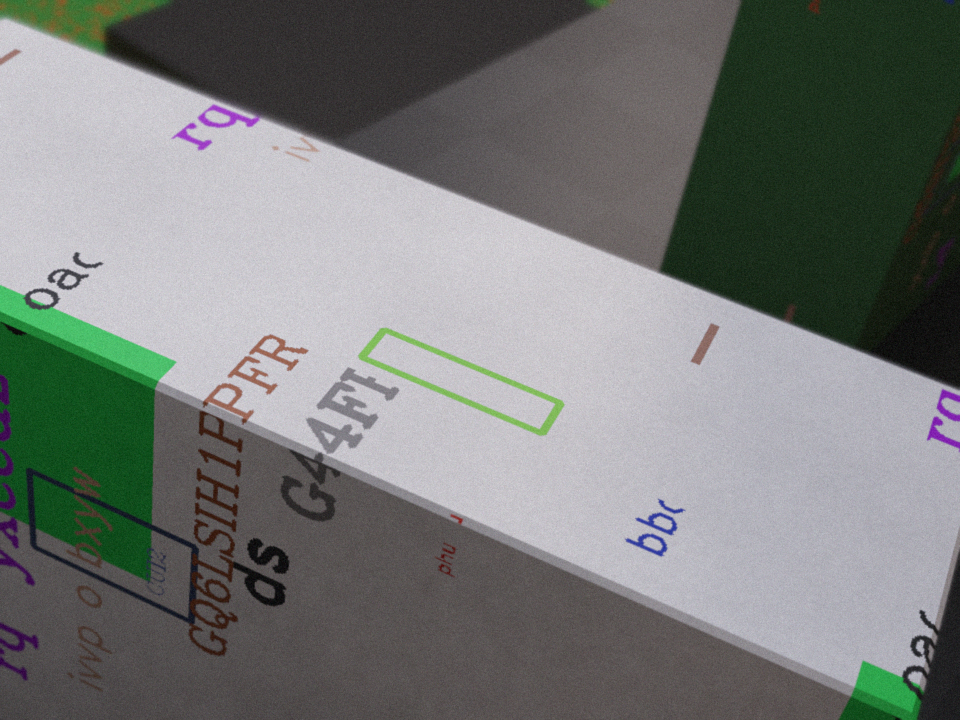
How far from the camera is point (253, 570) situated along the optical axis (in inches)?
7.77

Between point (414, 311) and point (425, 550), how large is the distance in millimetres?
37

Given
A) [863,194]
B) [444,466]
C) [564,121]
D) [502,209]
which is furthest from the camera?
[564,121]

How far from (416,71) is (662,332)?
1.670m

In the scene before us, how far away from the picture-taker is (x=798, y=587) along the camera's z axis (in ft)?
0.576

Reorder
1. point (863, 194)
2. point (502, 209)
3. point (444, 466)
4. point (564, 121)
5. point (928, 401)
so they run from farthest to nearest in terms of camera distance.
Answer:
point (564, 121), point (502, 209), point (863, 194), point (928, 401), point (444, 466)

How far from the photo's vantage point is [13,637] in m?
0.232

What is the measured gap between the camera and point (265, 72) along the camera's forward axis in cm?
177.9

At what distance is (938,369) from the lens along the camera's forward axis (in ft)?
1.200

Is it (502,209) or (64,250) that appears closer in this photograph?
(64,250)

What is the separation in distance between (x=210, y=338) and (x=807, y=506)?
7.9cm

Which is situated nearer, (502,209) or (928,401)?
(928,401)

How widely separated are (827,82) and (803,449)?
0.491 feet

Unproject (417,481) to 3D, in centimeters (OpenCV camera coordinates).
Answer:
(-0.8, 1.5, 17.9)

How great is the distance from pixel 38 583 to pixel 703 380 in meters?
0.102

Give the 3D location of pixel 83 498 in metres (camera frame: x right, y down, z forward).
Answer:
(-0.054, 0.019, 0.204)

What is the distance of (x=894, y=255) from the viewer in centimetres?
33.0

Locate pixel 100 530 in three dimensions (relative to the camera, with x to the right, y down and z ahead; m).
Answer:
(-0.053, 0.024, 0.206)

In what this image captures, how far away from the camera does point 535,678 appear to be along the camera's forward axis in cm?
18.6

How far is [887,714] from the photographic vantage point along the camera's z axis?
16.5 centimetres

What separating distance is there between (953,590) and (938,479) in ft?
0.415

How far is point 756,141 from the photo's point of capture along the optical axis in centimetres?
33.9

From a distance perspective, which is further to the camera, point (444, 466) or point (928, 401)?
point (928, 401)
